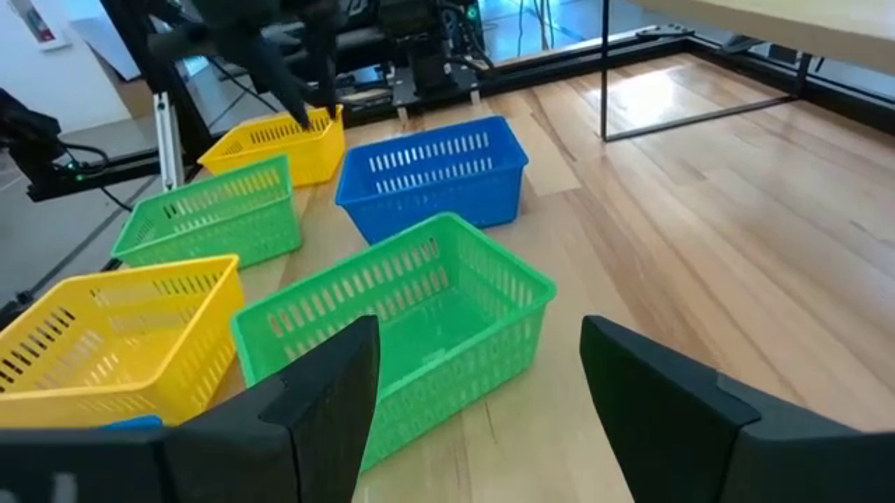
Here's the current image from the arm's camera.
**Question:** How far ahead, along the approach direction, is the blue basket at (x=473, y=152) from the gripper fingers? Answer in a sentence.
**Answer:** The gripper's remaining advance to be level with the blue basket at (x=473, y=152) is 341 mm.

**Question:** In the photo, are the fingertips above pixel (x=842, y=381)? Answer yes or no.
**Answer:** Yes.

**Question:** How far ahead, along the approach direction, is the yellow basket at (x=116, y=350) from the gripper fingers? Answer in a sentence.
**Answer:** The gripper's remaining advance to be level with the yellow basket at (x=116, y=350) is 205 mm.

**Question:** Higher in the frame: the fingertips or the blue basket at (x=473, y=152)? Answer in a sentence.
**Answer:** In the frame, the blue basket at (x=473, y=152) appears higher than the fingertips.

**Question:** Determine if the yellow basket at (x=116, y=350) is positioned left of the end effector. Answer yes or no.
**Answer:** yes

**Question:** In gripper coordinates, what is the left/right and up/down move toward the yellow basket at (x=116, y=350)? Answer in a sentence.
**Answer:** Aligning the claw with the yellow basket at (x=116, y=350) in the end effector's frame takes 264 mm to the left and 136 mm down.

